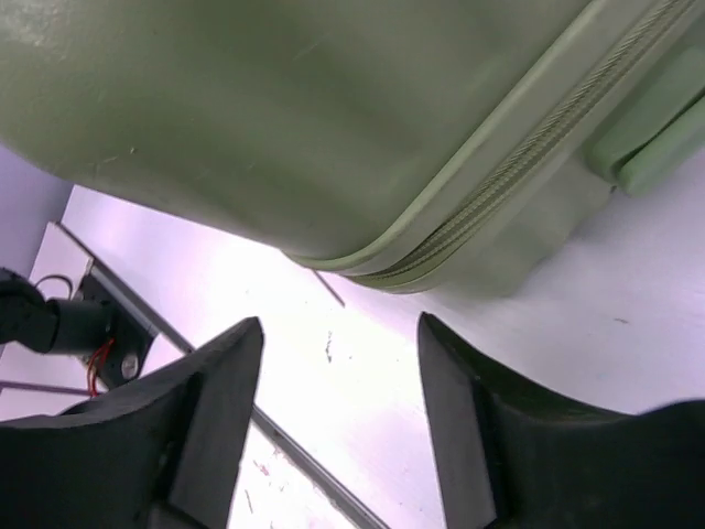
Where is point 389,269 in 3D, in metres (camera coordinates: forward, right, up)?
(0.130, 0.010, -0.001)

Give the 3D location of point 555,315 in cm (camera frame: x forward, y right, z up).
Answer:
(22.9, 10.6, -2.5)

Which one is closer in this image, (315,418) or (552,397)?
(552,397)

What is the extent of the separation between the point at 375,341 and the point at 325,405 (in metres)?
0.061

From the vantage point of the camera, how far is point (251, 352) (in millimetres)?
131

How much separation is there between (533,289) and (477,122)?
0.153 m

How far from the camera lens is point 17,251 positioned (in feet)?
2.217

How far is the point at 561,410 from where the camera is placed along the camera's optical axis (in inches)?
2.72

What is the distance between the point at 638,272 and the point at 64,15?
23.6 centimetres

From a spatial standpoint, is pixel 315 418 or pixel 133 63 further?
pixel 315 418

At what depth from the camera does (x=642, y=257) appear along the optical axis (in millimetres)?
209

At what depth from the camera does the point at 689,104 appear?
140mm

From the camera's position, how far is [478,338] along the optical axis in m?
0.252

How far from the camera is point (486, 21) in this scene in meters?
0.096

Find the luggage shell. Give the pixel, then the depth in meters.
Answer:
[275,110], 0.083 meters

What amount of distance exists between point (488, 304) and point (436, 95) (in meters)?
0.174

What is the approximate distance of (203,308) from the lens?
415mm

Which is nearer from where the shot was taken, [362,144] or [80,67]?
[80,67]
